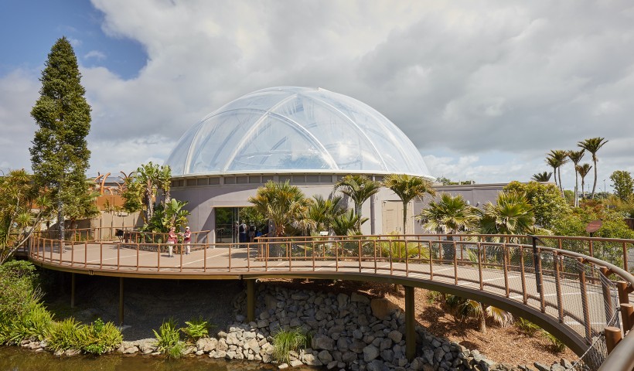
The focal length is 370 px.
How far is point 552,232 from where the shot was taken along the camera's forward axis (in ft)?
52.1

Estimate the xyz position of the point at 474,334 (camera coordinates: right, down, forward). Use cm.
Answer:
(530, 502, 1256)

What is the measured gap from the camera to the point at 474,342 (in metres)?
12.1

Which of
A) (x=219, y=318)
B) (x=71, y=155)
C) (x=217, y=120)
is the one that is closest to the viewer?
(x=219, y=318)

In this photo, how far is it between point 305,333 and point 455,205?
7.53m

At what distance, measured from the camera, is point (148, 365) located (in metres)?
12.5

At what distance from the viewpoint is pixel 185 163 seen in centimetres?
2345

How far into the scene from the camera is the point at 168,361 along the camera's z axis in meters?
12.7

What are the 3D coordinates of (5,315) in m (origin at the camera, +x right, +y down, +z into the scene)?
(-12.03, 5.02, 14.37)

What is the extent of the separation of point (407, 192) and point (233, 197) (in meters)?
9.86

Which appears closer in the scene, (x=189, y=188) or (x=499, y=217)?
(x=499, y=217)

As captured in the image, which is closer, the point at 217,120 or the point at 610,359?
the point at 610,359

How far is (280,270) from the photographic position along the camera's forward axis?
12977mm

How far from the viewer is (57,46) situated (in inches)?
795

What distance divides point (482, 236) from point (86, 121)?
20883 mm

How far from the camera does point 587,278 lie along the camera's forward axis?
661 centimetres

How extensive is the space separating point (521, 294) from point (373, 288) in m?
6.99

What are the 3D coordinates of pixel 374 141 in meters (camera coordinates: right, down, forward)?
(3.71, -2.86, 24.02)

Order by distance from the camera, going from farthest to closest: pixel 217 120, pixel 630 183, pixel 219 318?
pixel 630 183
pixel 217 120
pixel 219 318

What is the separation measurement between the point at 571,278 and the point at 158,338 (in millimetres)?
12773

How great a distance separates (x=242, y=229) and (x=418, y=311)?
37.7 feet

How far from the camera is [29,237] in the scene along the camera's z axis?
18406 millimetres

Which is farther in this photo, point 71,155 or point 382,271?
point 71,155
